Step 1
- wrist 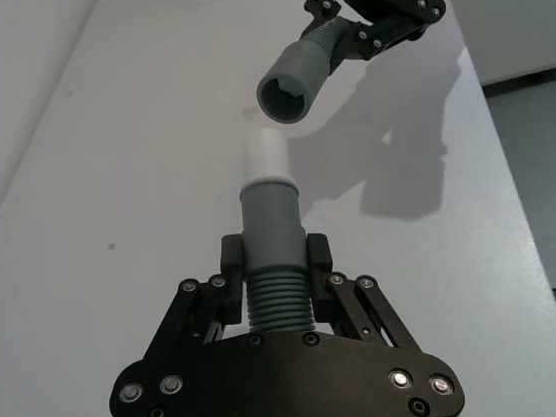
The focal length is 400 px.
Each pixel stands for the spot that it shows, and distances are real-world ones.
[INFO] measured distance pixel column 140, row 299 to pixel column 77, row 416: 9.0 centimetres
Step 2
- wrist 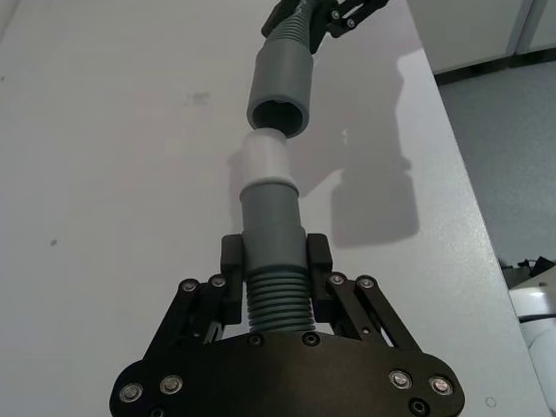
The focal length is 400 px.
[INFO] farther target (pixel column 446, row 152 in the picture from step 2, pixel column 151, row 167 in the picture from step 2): pixel column 151, row 167 in the picture from step 2
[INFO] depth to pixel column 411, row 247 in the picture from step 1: 26.8 centimetres
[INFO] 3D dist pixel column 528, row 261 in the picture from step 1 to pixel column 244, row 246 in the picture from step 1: 18.3 centimetres
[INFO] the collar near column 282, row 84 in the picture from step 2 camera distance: 18.5 centimetres
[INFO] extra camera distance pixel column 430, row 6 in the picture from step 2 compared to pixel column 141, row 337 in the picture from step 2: 66.9 centimetres
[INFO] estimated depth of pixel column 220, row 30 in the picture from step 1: 49.4 centimetres
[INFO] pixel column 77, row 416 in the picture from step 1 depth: 26.4 centimetres
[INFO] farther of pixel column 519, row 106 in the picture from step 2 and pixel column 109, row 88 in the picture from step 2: pixel column 519, row 106 in the picture from step 2
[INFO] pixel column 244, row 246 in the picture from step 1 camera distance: 16.2 centimetres
